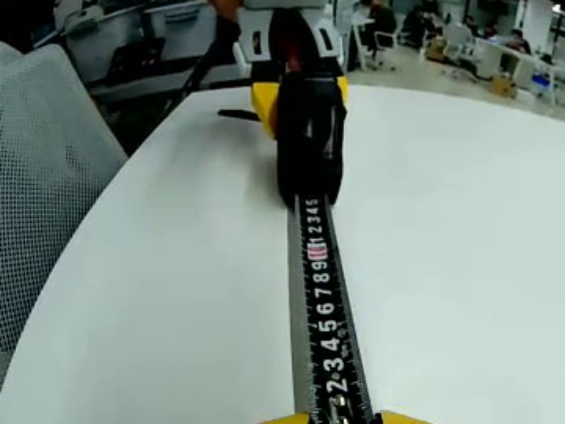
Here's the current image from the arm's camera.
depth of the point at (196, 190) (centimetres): 28
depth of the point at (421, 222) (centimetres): 23
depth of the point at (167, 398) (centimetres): 13
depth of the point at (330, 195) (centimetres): 24
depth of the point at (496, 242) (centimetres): 21
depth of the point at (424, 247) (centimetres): 21
